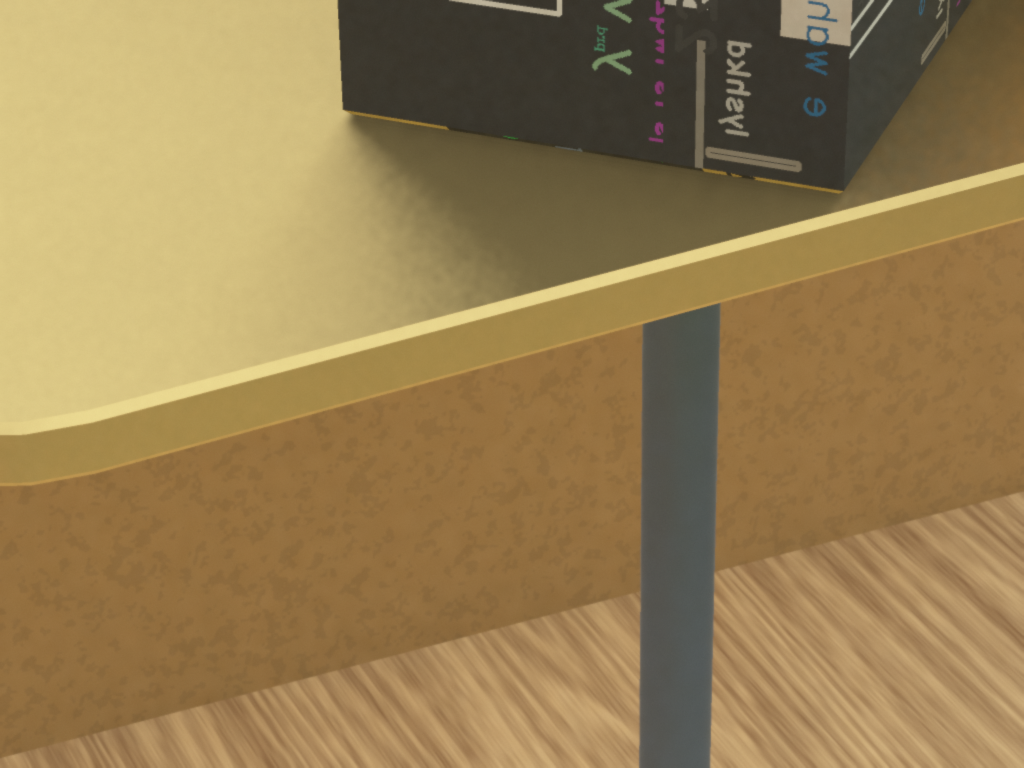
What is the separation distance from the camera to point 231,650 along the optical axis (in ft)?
2.121

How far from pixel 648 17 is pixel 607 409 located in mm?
301

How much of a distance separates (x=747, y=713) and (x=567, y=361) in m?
0.084

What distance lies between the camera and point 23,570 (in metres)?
0.616

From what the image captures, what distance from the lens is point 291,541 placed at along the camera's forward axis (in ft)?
2.098

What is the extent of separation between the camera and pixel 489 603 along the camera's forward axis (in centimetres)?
66.9

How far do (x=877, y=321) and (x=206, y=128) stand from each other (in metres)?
0.319

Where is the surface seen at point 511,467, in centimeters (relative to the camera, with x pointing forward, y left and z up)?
(65.4, 0.0, -1.8)

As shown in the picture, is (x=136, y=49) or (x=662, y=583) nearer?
(x=136, y=49)

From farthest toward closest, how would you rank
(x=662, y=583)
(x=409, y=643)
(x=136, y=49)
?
(x=409, y=643)
(x=662, y=583)
(x=136, y=49)

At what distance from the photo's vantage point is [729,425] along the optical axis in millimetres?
673

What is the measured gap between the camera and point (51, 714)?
2.085 ft

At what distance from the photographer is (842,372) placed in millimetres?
679

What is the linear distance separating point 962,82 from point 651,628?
12.5 cm

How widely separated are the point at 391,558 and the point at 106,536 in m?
0.066

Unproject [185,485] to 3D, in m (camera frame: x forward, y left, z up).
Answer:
(0.622, 0.067, -0.021)

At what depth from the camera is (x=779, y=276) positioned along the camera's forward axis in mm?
358

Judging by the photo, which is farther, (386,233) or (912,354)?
(912,354)

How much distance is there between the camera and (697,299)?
0.353 meters

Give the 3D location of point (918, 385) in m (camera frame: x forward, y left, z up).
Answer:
(0.690, -0.093, 0.000)

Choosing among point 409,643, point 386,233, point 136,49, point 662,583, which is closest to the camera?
point 386,233

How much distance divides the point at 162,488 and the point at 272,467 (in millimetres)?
24

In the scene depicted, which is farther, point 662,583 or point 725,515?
point 725,515
